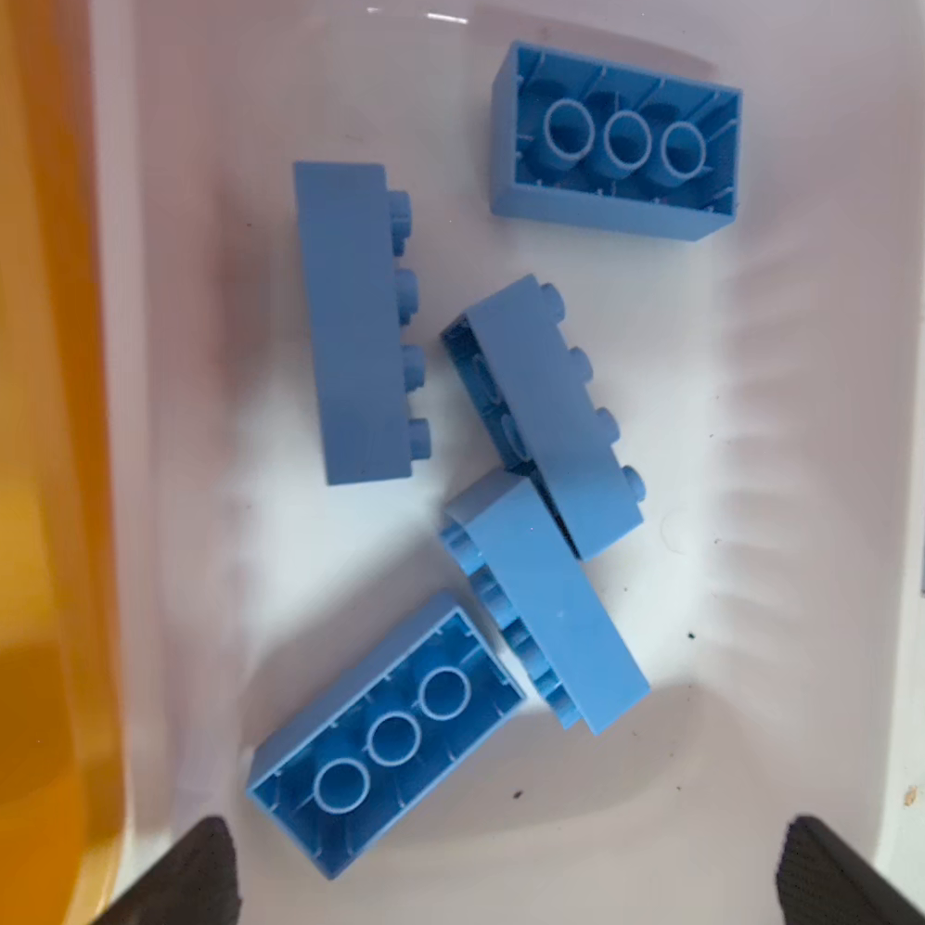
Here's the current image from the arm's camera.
In the wrist cam view, is the blue lego located at (352, 217) up or down from where the gripper points, and by how much? A rough figure will do. That's 8cm up, gripper frame.
L/R offset to the blue lego located at (352, 217) from the tips? A rough figure will do. Close to 3cm to the left.
remaining TCP advance to the blue lego located at (352, 217)? A rough figure will do. 8cm along the approach axis.
